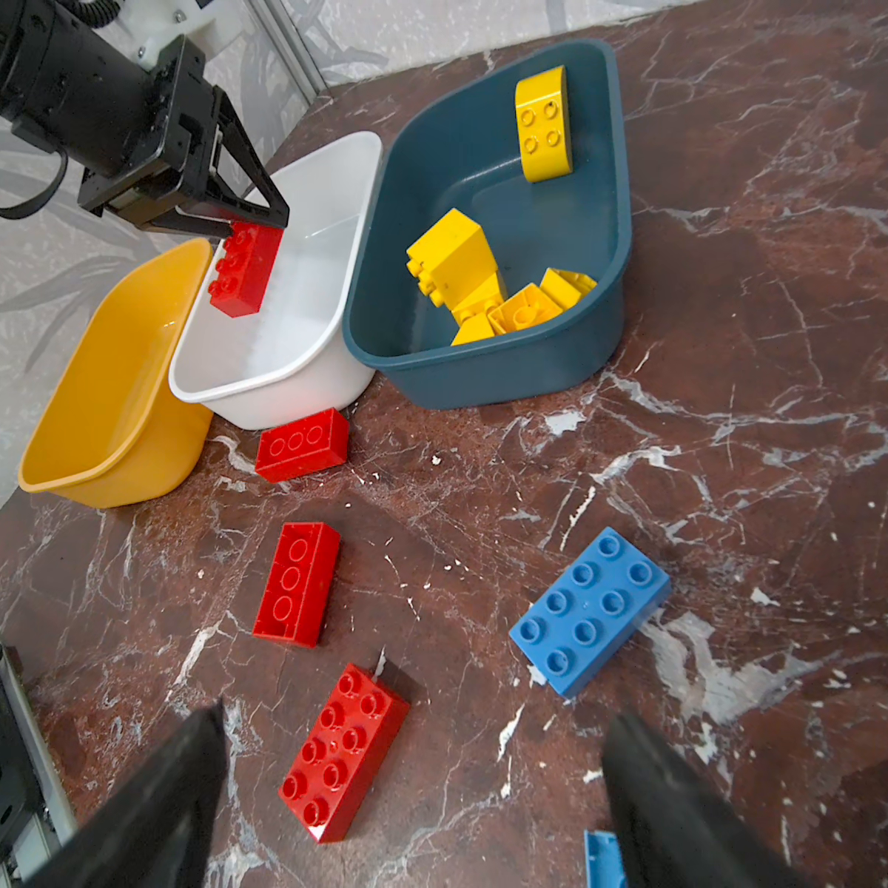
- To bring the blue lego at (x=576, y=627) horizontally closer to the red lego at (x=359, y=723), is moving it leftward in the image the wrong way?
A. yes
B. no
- B
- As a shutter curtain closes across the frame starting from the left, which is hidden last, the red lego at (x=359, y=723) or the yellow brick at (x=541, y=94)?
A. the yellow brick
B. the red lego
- A
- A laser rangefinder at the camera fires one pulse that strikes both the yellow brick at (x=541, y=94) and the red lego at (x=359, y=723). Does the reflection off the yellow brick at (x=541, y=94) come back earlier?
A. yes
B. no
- B
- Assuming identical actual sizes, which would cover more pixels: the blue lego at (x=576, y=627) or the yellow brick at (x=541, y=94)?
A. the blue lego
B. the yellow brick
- A
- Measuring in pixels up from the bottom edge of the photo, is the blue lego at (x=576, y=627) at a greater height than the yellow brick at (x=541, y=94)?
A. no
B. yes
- A
